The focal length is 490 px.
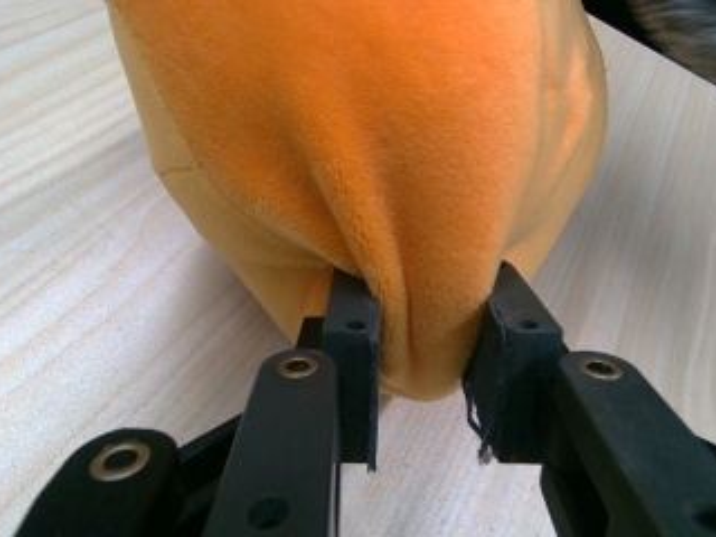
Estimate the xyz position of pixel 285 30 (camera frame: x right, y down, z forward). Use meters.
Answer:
(-0.013, -0.042, 0.085)

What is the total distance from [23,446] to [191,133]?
0.299 ft

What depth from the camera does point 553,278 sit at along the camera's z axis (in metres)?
0.195

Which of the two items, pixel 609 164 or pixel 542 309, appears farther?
pixel 609 164

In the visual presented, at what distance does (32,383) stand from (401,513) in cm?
10.1

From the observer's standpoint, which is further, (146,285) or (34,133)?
(34,133)

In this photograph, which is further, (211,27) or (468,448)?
(468,448)

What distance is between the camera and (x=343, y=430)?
7.8cm

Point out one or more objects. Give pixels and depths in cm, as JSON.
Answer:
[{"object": "orange plush", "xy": [385, 168], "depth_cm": 7.8}]

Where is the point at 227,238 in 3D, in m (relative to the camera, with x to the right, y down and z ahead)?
(-0.026, -0.006, 0.100)

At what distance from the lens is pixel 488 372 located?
0.270 feet

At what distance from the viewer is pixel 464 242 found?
0.081m

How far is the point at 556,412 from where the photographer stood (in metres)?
0.072

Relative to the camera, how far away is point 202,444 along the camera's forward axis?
6.7 centimetres

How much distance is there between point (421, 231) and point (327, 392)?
0.104 ft

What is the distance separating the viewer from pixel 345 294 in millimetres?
85

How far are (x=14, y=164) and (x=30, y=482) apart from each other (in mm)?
103

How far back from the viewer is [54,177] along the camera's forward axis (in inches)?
6.44
